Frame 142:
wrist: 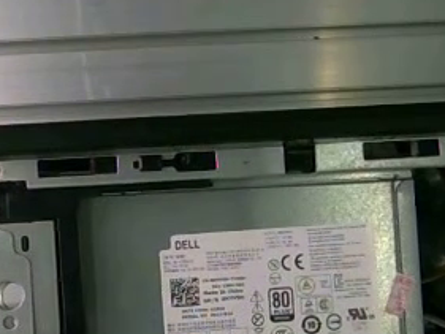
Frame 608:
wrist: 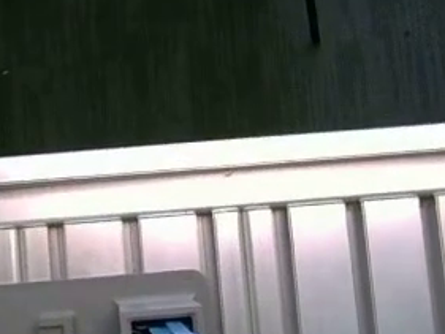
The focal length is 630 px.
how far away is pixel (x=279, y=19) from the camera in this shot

Roughly 115.9 cm

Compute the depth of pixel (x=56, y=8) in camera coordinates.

Roughly 109.2 cm

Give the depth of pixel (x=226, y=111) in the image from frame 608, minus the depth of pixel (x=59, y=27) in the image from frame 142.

75.3 cm

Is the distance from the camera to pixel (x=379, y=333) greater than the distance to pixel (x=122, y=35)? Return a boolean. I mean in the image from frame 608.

False

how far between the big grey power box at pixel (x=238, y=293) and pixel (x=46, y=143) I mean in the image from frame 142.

Roughly 8.5 cm

